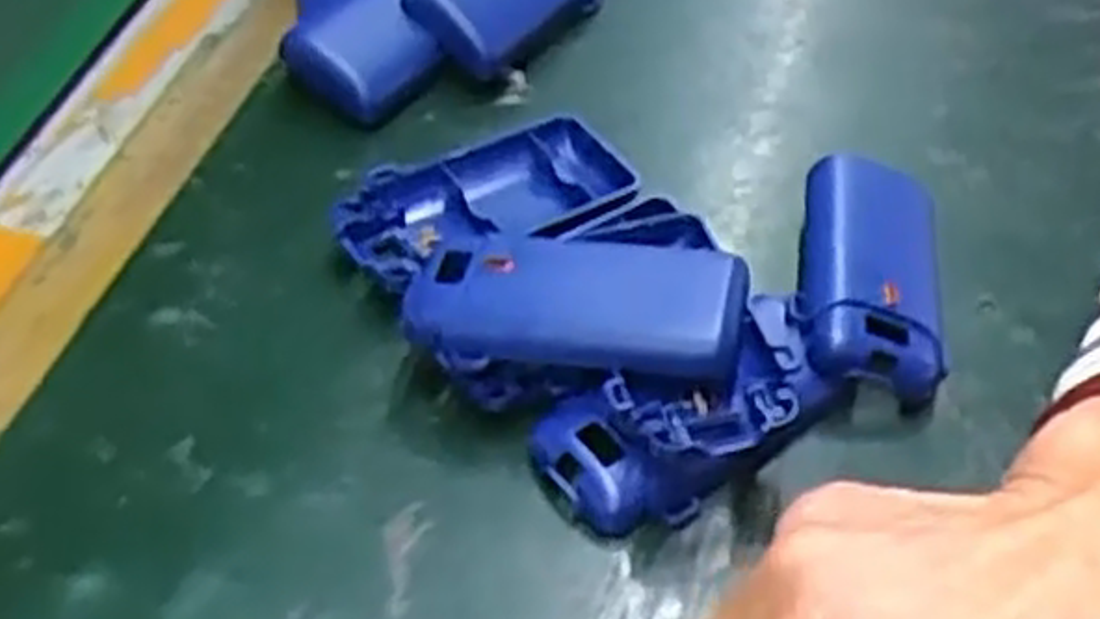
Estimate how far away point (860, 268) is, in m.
0.412
